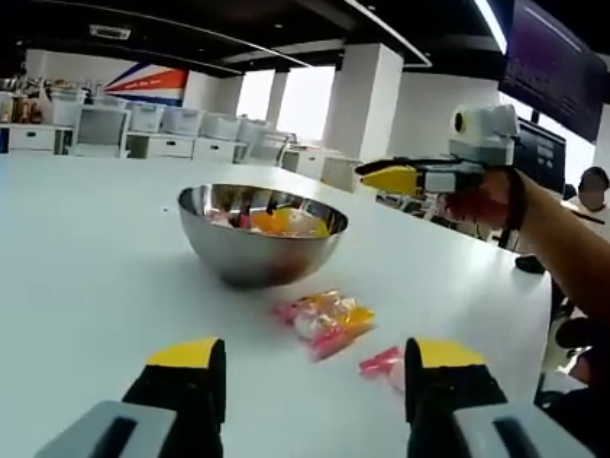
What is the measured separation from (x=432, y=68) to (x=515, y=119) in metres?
5.267

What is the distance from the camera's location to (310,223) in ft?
1.243

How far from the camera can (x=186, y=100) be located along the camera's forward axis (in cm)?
616.3

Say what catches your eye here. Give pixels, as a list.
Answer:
- table (16, 277)

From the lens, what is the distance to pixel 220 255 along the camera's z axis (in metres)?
0.282

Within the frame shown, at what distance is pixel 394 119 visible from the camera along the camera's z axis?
4.955 metres

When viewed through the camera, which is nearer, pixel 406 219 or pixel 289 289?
pixel 289 289

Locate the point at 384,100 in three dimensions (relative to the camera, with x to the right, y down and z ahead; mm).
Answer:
(1222, -1947, 4276)

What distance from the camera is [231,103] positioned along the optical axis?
611.9cm

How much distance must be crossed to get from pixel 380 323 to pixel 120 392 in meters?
0.261

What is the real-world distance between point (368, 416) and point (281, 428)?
6.4 cm

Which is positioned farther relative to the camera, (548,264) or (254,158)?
(254,158)

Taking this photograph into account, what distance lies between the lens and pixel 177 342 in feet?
0.748

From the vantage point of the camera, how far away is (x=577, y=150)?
2.762 m

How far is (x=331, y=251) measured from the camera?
0.315 m

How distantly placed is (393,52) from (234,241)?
491.1 cm

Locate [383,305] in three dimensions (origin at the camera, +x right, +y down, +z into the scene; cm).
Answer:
(9.5, 9.5, 36.1)

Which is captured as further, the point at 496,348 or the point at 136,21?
the point at 136,21
